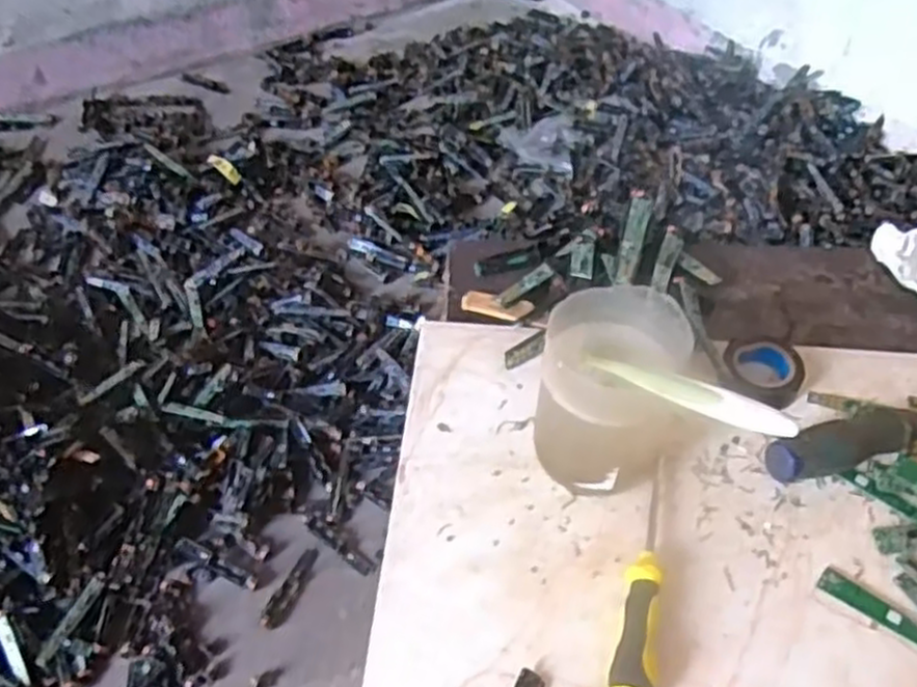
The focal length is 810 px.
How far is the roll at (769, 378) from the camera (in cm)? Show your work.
Endpoints: (725, 365), (804, 365)
Actual size ≈ 5.2 cm
Apparent size = 804 - 725 = 79 px
Depth = focal length * actual size / apparent size = 810 * 5.2 / 79 = 53.3 cm
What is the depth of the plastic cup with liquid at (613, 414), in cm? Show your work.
Endpoints: (614, 285), (613, 490)
Actual size ≈ 11.6 cm
Apparent size = sqrt((614 - 613)^2 + (490 - 285)^2) = 205 px
Depth = focal length * actual size / apparent size = 810 * 11.6 / 205 = 45.8 cm
